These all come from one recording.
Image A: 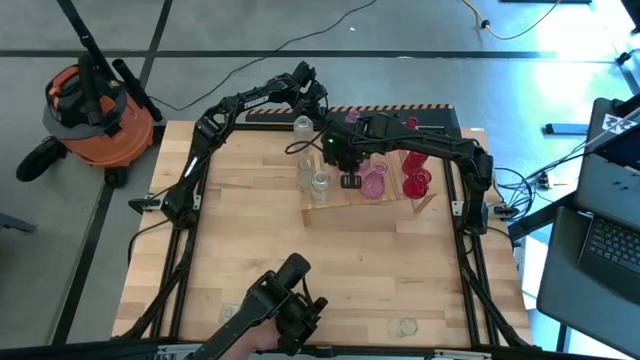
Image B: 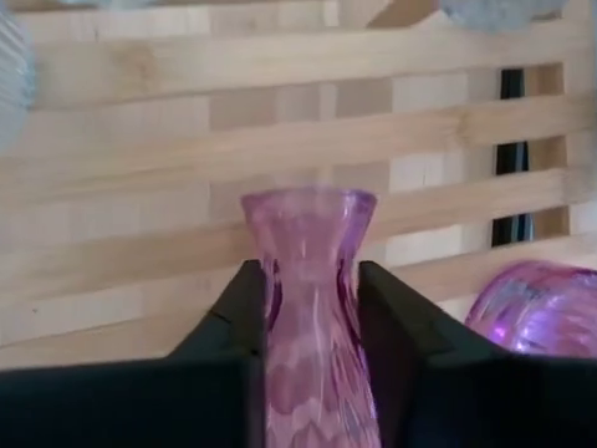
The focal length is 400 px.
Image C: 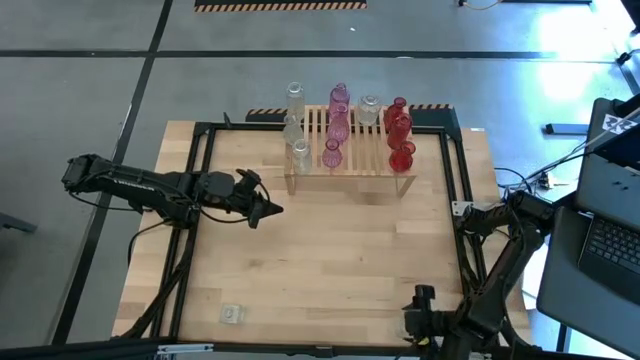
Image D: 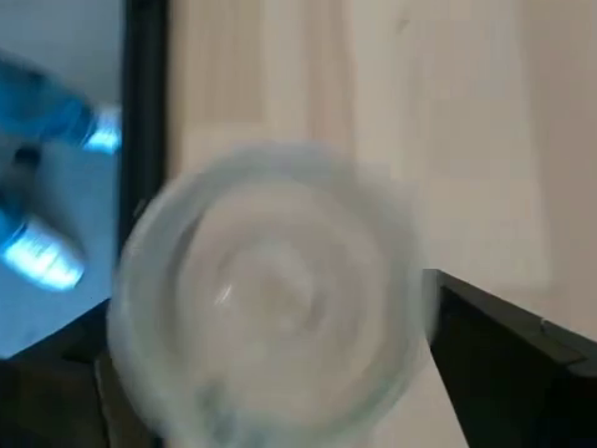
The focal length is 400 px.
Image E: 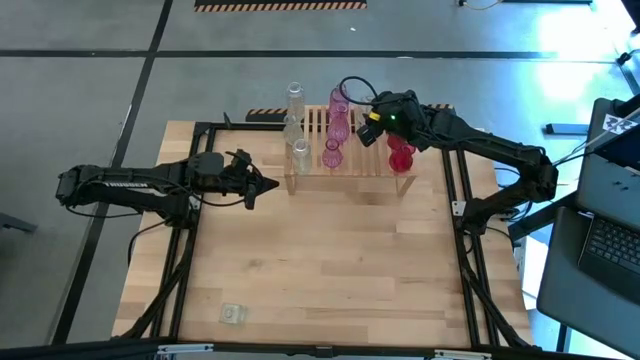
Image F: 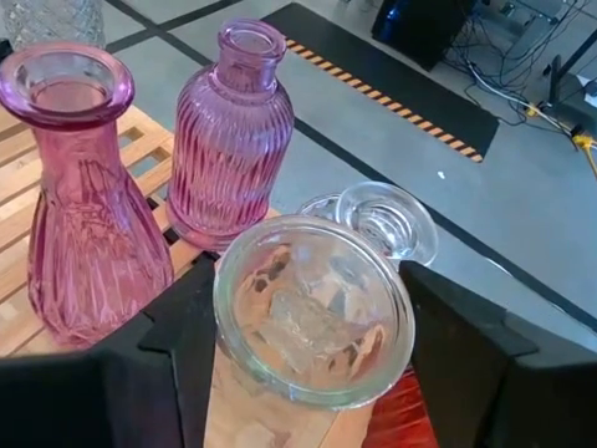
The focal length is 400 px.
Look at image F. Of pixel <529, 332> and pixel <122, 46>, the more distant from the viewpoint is pixel <122, 46>.
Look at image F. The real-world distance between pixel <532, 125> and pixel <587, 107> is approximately 16.6 in.
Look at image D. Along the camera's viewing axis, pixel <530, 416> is 2.6 in out.
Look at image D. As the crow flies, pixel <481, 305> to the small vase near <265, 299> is 5.3 in.
